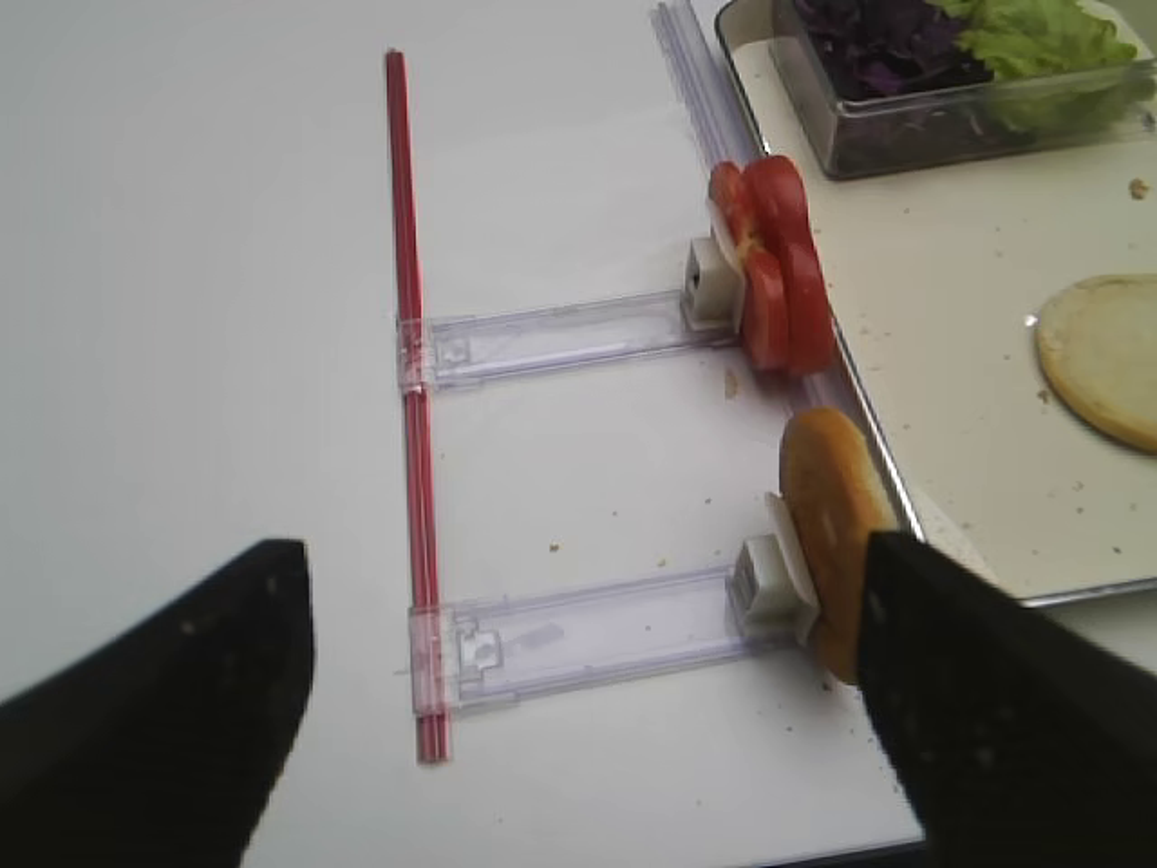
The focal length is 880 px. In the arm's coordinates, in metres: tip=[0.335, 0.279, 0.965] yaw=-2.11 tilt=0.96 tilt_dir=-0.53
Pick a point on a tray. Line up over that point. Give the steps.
Tray: at (946, 257)
Going straight down, the gripper lands at: (587, 819)
Offset right in the picture ~ 0.167 m
Offset up in the picture ~ 0.231 m
Picture right, in the arm's axes = (cos(yaw), sin(yaw)) = (cos(-2.11), sin(-2.11)) = (-0.513, -0.858)
Picture up, in the arm's axes = (-sin(yaw), cos(yaw)) = (0.858, -0.513)
Move = offset right * picture right + offset up * picture up = 0.167 * (-0.513, -0.858) + 0.231 * (0.858, -0.513) = (0.113, -0.262) m
New position = tip + move = (0.335, 0.279) + (0.113, -0.262) = (0.448, 0.017) m
Length of the move = sqrt(0.113**2 + (-0.262)**2) = 0.285 m
Lined up to begin with (within 0.02 m)? 0.285 >= 0.02, so no
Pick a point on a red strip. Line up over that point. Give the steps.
Red strip: at (420, 478)
Going straight down, the gripper lands at: (587, 819)
Offset right in the picture ~ -0.065 m
Offset up in the picture ~ 0.123 m
Picture right, in the arm's axes = (cos(yaw), sin(yaw)) = (cos(-2.11), sin(-2.11)) = (-0.513, -0.858)
Picture up, in the arm's axes = (-sin(yaw), cos(yaw)) = (0.858, -0.513)
Move = offset right * picture right + offset up * picture up = -0.065 * (-0.513, -0.858) + 0.123 * (0.858, -0.513) = (0.139, -0.007) m
New position = tip + move = (0.335, 0.279) + (0.139, -0.007) = (0.474, 0.272) m
Length of the move = sqrt(0.139**2 + (-0.007)**2) = 0.139 m
Lined up to begin with (within 0.02 m)? 0.139 >= 0.02, so no
